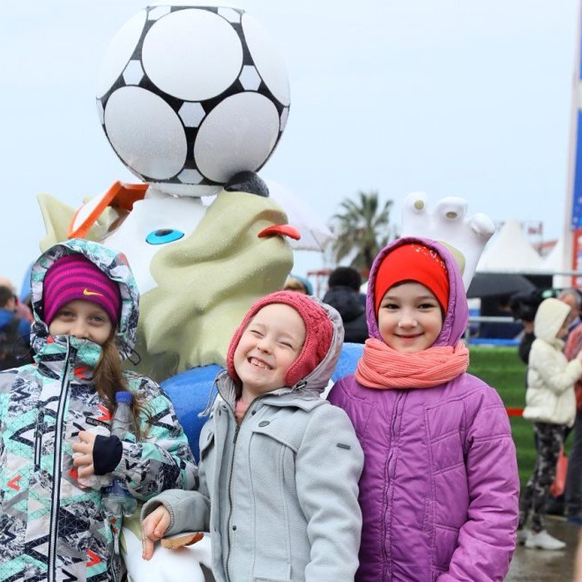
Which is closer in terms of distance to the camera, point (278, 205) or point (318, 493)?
point (318, 493)

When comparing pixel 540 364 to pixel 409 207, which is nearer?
pixel 409 207

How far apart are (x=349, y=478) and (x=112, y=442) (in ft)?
2.09

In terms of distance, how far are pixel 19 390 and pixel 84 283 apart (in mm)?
342

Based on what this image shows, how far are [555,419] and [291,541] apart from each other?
194 inches

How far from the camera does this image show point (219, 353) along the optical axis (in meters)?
3.40

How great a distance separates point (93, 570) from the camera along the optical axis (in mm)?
2701

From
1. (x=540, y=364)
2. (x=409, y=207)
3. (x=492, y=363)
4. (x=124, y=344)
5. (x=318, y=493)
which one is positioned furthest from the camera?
(x=492, y=363)

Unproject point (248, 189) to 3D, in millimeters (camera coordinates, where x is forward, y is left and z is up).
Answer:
(3840, 158, 379)

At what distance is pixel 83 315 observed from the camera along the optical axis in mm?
2875

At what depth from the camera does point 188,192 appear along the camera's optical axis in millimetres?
3881

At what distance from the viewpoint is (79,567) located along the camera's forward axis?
8.77 feet

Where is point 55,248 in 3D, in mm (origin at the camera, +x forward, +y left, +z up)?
(2930, 672, 122)

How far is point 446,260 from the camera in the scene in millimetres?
2639

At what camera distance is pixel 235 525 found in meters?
2.48

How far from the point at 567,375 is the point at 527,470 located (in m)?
1.92

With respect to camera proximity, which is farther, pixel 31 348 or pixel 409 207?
pixel 409 207

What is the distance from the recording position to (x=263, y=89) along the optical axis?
3.74 m

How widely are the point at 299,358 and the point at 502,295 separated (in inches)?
622

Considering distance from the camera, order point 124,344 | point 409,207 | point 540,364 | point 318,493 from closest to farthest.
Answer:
point 318,493 < point 124,344 < point 409,207 < point 540,364

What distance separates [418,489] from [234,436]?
469mm

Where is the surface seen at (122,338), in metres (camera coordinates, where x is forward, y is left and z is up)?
(2.96, 0.48, -0.14)

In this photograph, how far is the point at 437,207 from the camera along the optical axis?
3.65 m
